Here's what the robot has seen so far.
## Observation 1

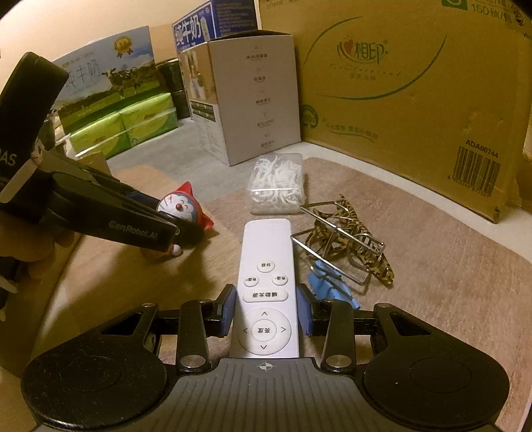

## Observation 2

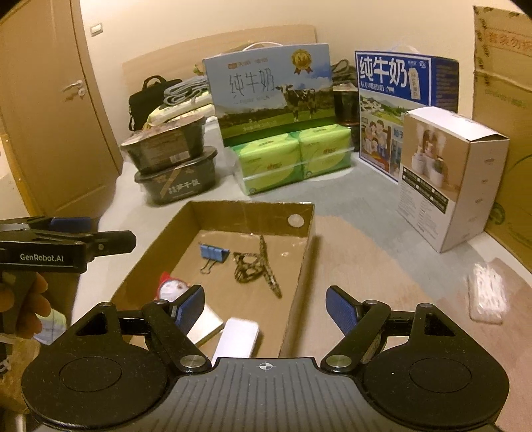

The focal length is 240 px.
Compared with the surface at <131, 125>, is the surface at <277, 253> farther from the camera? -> No.
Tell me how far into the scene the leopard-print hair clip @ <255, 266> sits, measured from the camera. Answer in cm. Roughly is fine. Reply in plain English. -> 35 centimetres from the camera.
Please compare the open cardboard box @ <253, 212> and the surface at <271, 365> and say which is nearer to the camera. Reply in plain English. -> The surface at <271, 365>, I think.
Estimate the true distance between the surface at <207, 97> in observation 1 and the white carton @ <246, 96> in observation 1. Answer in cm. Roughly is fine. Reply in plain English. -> approx 5 centimetres
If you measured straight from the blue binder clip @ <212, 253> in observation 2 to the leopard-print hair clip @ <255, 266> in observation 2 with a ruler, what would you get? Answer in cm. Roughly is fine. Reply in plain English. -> They're about 7 centimetres apart.
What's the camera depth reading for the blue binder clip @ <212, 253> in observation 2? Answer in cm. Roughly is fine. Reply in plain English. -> Roughly 37 centimetres.
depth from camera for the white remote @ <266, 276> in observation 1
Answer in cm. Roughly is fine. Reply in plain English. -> Estimated at 14 centimetres.
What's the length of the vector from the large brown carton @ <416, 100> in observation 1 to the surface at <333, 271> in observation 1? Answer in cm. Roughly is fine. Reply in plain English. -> Straight line: 21 centimetres.
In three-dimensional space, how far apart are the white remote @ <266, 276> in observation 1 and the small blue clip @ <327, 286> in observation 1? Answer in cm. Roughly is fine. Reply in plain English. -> Around 4 centimetres.
